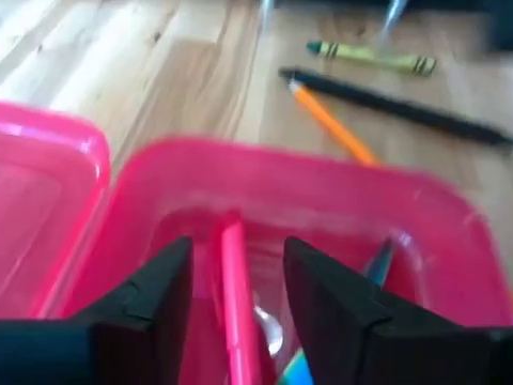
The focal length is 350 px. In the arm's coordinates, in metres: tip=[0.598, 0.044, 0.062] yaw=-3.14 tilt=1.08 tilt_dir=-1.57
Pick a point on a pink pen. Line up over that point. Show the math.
Pink pen: at (235, 289)
Going straight down, the gripper lands at: (239, 294)
Offset right in the image ≈ -0.001 m
Offset up in the image ≈ 0.002 m
Image right, in the arm's axes = (cos(yaw), sin(yaw)) = (cos(-3.14), sin(-3.14)) = (-1.000, -0.002)
Image up, in the arm's axes = (-sin(yaw), cos(yaw)) = (0.002, -1.000)
Move = offset right · image right + offset up · image up = -0.001 · (-1.000, -0.002) + 0.002 · (0.002, -1.000) = (0.001, -0.002) m
New position = tip + move = (0.598, 0.044) + (0.001, -0.002) = (0.599, 0.042) m
Distance to move = √(0.001² + (-0.002)²) = 0.002 m
Lined up before moving (within 0.02 m)? 0.002 < 0.02, so yes
